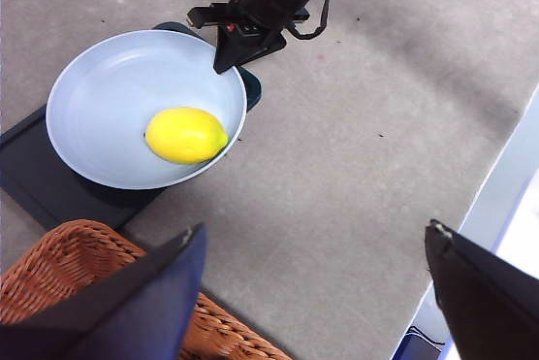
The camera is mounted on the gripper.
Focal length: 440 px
How far do the arm's fingertips sit from the lemon located at (186, 136) (metres)? Number only.
0.329
For the fingers to point straight at the wicker basket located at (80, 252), how much horizontal and vertical travel is needed (metres)?
0.204 to the left, 0.147 down
What forward distance along the approach axis separates the fingertips from the wicker basket (metres)? Number only.
0.211
